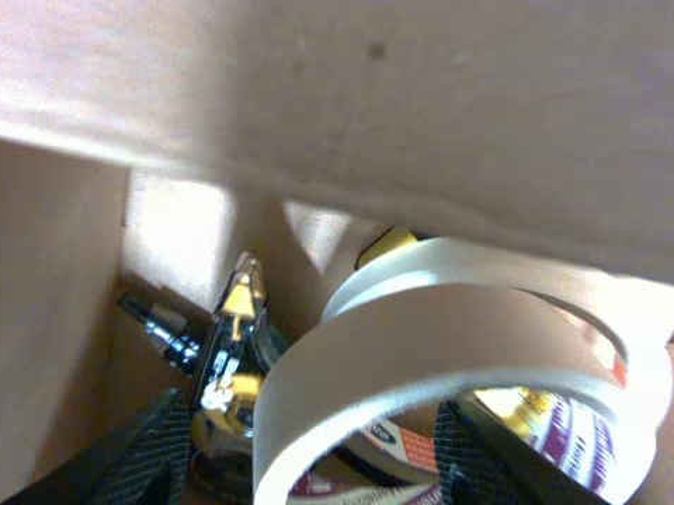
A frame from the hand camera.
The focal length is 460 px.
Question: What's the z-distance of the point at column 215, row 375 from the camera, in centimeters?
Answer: about 11.7 cm

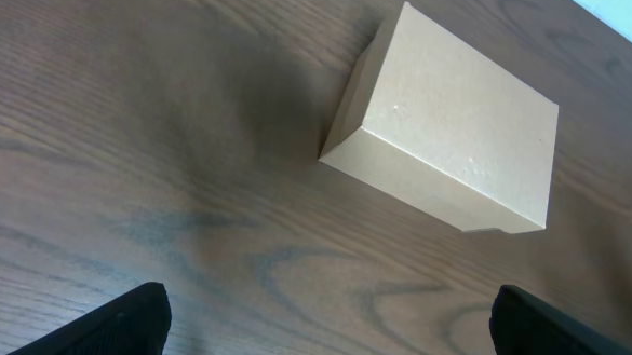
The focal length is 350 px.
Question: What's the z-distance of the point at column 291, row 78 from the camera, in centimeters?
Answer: about 36.3 cm

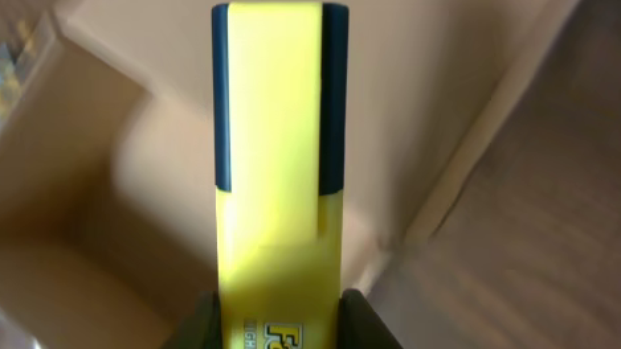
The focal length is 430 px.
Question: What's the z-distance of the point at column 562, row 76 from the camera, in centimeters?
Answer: about 25.6 cm

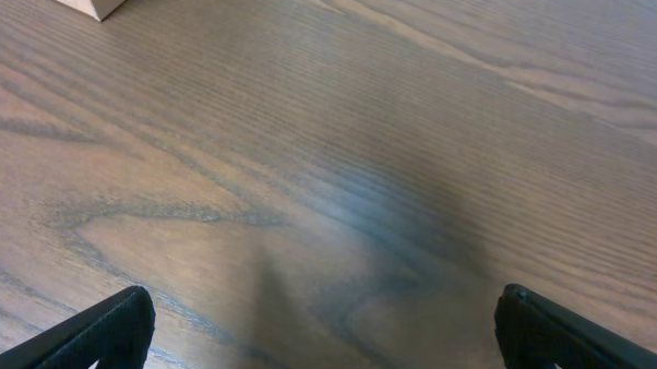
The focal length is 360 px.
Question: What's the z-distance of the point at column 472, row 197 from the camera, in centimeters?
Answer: about 22.4 cm

